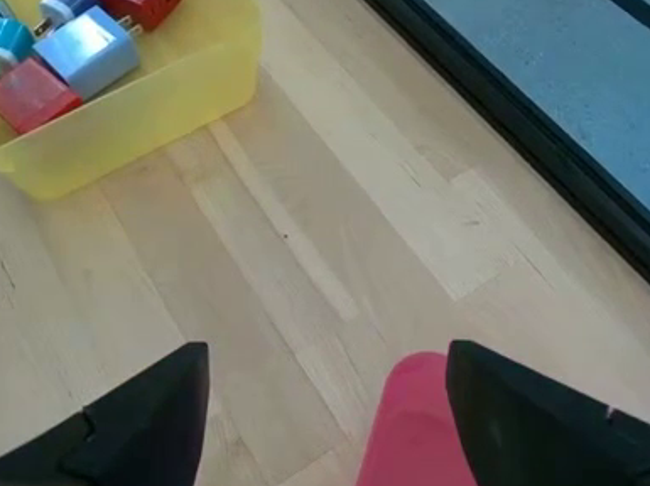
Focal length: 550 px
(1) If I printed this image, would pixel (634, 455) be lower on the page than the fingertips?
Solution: yes
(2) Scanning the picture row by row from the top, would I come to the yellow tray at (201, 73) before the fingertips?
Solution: yes
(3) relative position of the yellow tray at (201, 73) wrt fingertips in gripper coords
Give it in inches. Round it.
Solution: left 2 in, up 2 in, forward 10 in
